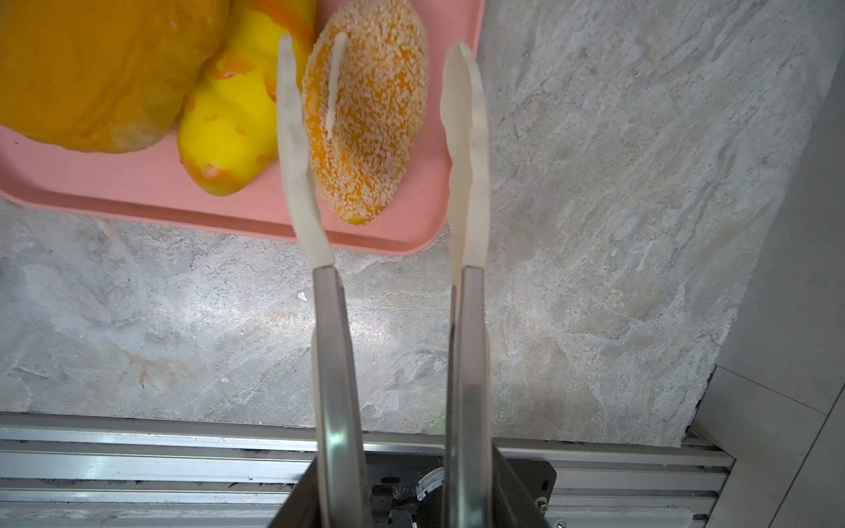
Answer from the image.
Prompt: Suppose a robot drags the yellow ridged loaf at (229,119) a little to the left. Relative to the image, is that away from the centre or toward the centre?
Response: away from the centre

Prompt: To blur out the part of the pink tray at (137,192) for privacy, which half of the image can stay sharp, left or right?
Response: right

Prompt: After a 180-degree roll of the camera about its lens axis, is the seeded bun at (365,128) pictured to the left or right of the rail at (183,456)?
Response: left

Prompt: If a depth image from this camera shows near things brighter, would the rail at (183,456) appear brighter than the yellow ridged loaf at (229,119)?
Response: no

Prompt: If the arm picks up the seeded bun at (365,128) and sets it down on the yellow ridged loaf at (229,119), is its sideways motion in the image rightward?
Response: no

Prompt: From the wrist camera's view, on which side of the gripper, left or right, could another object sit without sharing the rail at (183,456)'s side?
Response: right

